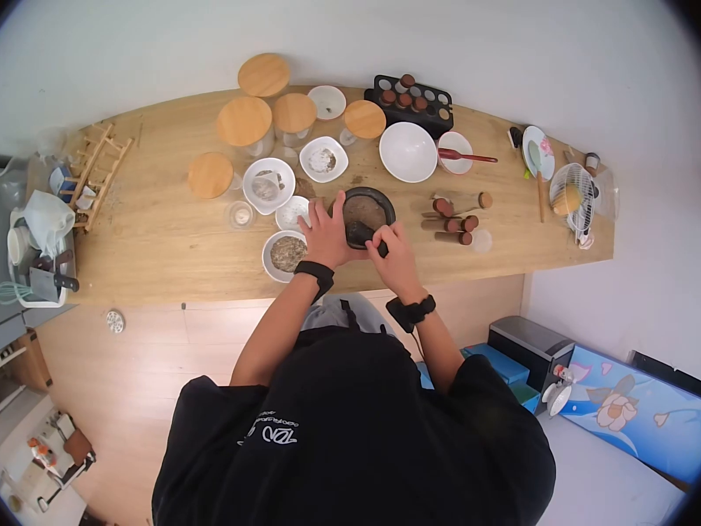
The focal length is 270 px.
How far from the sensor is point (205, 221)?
1.779 ft

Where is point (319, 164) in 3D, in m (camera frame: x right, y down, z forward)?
(-0.072, -0.229, 0.594)

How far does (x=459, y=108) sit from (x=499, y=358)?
4.898 feet

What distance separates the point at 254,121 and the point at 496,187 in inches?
27.85

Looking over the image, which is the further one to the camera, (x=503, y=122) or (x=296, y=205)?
(x=503, y=122)

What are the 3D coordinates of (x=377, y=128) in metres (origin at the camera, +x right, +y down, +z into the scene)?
(0.056, -0.271, 0.494)

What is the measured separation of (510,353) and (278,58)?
1.944 meters

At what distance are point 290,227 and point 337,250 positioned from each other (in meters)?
0.169

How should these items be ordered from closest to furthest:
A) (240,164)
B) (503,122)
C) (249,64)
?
(249,64) < (240,164) < (503,122)

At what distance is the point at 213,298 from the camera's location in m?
0.591

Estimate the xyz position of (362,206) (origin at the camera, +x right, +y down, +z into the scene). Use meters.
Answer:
(0.028, -0.125, 0.584)

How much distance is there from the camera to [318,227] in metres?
0.513

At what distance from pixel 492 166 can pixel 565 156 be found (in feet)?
1.569

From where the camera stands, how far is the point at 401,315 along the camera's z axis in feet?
1.635

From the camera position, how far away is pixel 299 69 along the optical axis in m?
0.486

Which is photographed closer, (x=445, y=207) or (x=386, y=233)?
(x=386, y=233)

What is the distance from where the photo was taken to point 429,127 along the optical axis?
562 mm

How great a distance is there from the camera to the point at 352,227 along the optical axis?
1.747ft

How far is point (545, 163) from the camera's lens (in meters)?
0.741

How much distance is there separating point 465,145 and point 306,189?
0.426 meters

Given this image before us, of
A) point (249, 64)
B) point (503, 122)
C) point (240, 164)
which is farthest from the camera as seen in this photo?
point (503, 122)

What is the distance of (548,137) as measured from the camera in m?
0.716

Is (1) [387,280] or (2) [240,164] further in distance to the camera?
(2) [240,164]
